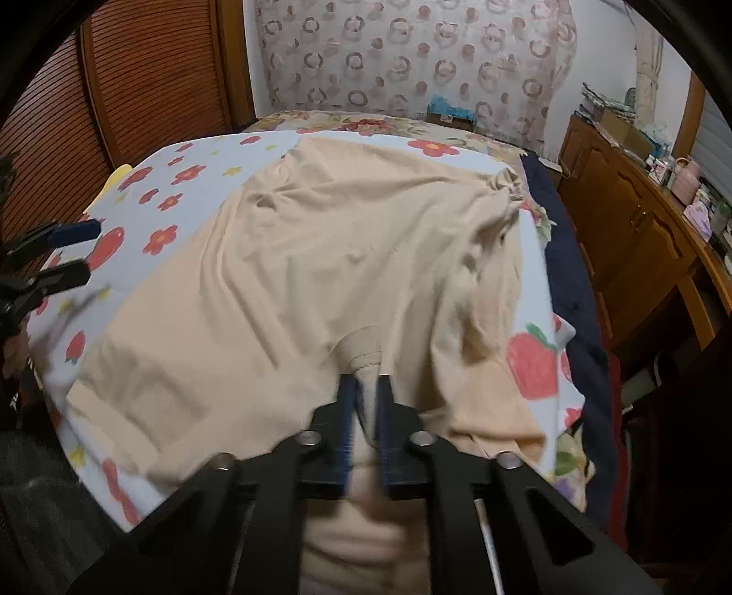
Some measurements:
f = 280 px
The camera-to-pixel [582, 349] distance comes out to 45.1 centimetres.
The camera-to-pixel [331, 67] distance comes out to 146.2 centimetres.
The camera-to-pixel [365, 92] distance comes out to 158.9 centimetres.
